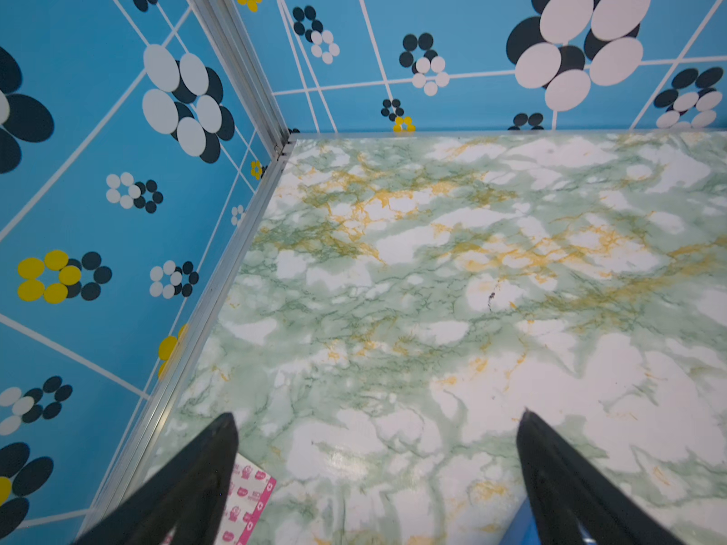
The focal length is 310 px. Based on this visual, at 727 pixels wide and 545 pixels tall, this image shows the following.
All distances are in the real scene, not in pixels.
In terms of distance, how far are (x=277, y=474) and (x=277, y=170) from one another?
16.11 inches

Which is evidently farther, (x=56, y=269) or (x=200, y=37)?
(x=200, y=37)

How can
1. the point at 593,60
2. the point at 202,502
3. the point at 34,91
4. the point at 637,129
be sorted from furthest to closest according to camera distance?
the point at 637,129 > the point at 593,60 > the point at 34,91 > the point at 202,502

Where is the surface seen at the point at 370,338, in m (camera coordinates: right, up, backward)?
(0.009, -0.065, -0.332)

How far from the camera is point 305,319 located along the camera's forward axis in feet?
1.167

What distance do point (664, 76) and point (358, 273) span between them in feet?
1.527

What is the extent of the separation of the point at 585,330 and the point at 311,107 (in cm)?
49.4

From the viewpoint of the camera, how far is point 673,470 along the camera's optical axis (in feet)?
0.782

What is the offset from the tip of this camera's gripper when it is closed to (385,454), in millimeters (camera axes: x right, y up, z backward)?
(18, -105, -182)

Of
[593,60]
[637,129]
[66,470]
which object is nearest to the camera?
[66,470]

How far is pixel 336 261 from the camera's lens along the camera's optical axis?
389mm

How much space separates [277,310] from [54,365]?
0.665ft

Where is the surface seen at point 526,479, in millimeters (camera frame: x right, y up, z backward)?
(47, -55, -89)

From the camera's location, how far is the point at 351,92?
0.479 metres

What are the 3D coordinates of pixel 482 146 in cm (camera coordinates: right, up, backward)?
(17.9, 17.7, -44.2)

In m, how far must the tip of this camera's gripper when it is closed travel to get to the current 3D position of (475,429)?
0.221

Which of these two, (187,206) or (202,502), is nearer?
(202,502)

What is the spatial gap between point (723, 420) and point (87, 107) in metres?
0.618

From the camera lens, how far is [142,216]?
357 millimetres

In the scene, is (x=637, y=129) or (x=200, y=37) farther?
(x=637, y=129)

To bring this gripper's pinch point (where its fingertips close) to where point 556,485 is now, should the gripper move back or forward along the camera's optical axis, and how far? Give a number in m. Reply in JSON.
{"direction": "back", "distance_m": 0.022}

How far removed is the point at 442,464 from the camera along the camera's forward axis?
0.268 meters

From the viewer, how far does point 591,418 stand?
0.264m

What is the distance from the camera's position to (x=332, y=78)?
1.533 feet

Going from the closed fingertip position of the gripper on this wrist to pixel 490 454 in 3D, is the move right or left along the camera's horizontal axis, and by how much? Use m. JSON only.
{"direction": "right", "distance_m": 0.107}

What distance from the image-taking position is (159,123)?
0.362 meters

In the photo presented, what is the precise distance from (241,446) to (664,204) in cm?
52.4
